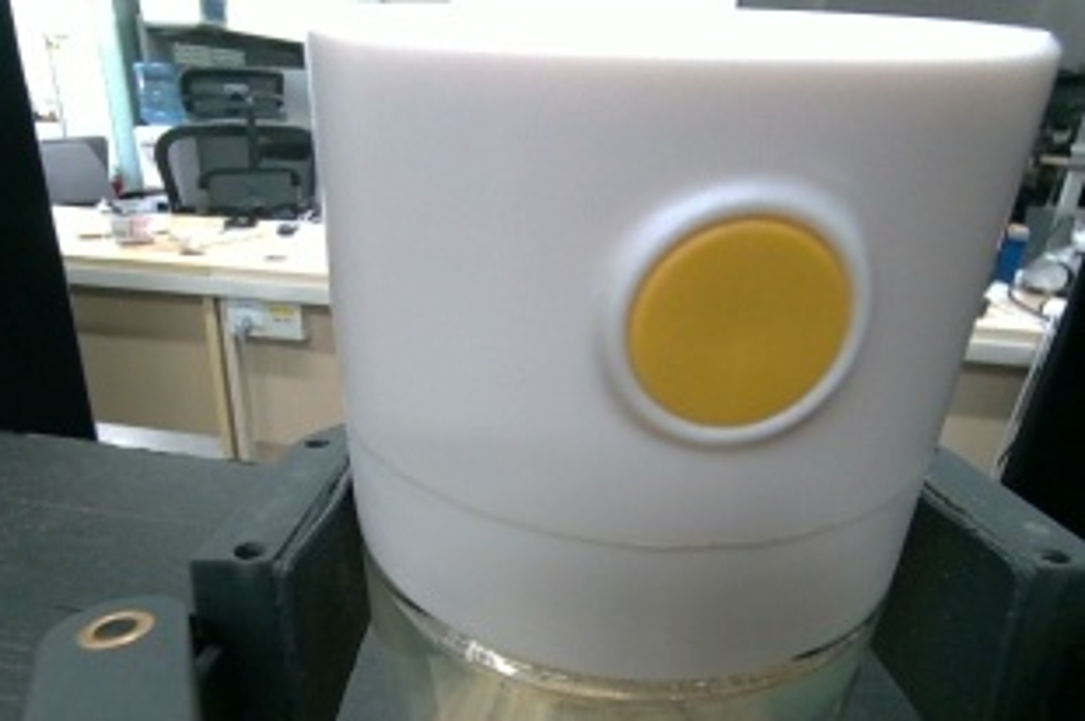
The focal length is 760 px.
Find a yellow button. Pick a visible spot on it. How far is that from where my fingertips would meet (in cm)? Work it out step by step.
Where the fingertips would meet: pixel (599, 465), depth ≈ 11.2 cm
Yellow button: pixel (743, 306), depth ≈ 4.9 cm
Ahead = object depth − fingertip depth = 4.9 − 11.2 = -6.3 cm
Right of the fingertips ≈ 0.4 cm
Down from the fingertips ≈ -1.4 cm
Straight-line distance = √(ahead² + right² + down²) = √((-6.3)² + 0.4² + (-1.4)²) = 6.5 cm
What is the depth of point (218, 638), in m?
0.071
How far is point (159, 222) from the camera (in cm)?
181.6
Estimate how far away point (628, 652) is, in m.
0.063
